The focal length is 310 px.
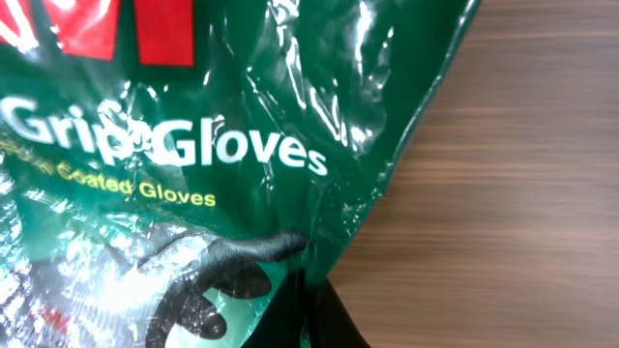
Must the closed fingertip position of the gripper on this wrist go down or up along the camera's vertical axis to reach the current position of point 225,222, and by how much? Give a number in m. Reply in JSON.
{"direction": "up", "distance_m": 0.022}

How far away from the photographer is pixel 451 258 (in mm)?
92

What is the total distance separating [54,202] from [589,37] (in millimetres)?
135

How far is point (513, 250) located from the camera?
89mm

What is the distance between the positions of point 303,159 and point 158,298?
6.5 cm

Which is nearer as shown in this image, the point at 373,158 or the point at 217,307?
the point at 373,158

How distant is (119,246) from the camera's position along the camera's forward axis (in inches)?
3.62

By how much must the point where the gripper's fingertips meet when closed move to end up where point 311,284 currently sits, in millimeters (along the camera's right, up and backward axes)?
(2, 6, 14)

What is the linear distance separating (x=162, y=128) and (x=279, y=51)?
0.03 metres

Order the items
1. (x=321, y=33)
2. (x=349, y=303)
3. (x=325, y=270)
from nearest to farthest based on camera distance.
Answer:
1. (x=321, y=33)
2. (x=325, y=270)
3. (x=349, y=303)

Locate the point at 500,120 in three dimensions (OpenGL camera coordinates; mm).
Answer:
(44, 12, -71)

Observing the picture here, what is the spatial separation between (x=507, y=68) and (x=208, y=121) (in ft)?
0.21

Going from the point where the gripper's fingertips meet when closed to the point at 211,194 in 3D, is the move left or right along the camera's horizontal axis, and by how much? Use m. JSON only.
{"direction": "left", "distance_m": 0.024}

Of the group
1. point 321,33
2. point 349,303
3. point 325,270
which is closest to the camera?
point 321,33

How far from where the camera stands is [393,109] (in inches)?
2.61

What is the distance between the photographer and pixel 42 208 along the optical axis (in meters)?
0.09

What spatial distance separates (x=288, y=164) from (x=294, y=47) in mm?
26

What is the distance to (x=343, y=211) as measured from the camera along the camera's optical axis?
7.8cm

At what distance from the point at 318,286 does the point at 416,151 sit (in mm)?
42

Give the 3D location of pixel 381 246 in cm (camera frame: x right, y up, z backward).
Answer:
(2.2, -2.1, -9.2)

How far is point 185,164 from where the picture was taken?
0.08 metres

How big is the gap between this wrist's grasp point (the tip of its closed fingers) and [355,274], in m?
0.02

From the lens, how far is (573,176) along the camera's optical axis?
7.6 cm

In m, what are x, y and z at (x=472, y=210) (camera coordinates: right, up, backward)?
(0.045, -0.010, -0.084)

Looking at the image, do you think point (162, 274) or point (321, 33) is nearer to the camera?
point (321, 33)

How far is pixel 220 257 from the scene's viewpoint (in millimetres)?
87

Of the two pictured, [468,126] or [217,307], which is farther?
[217,307]
